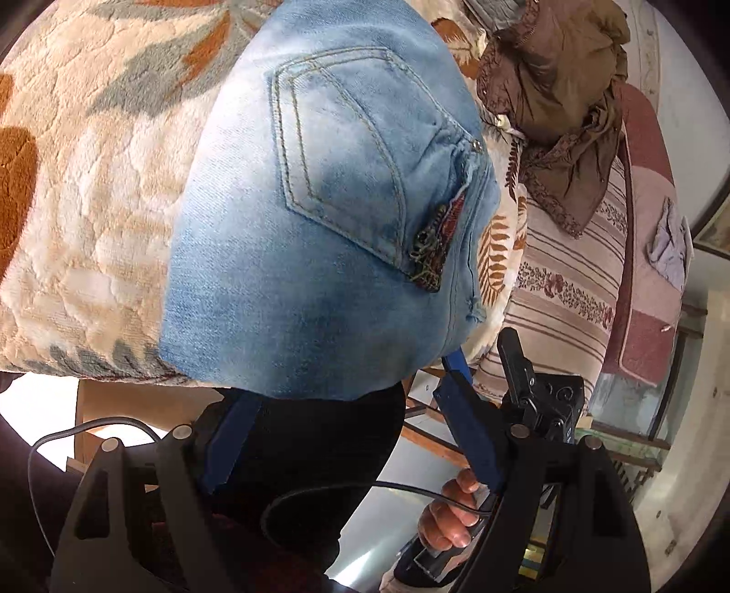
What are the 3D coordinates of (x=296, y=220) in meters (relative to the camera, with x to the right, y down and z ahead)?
(-0.019, -0.027, 0.093)

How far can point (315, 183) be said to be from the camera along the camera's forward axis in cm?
9.3

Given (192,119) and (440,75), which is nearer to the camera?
(192,119)

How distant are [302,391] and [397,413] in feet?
0.633

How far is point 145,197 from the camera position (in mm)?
87

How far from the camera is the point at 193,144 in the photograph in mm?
95

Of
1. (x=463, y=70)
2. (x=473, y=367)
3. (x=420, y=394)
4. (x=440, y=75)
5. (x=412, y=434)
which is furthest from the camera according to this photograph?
(x=420, y=394)

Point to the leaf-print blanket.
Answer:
[91,183]

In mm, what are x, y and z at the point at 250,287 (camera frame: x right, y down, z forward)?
(-34, -4, 90)

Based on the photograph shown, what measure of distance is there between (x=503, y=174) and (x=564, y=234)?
22.6 cm

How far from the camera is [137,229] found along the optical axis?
8.8 cm

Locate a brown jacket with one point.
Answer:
(557, 101)

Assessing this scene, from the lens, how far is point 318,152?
0.300ft

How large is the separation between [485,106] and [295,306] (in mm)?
445

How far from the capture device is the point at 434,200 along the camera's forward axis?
126mm

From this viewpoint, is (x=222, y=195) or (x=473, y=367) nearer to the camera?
(x=222, y=195)

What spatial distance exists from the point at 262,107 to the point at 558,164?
1.891 feet

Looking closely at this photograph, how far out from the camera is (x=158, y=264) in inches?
3.92

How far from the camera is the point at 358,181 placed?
0.101 metres
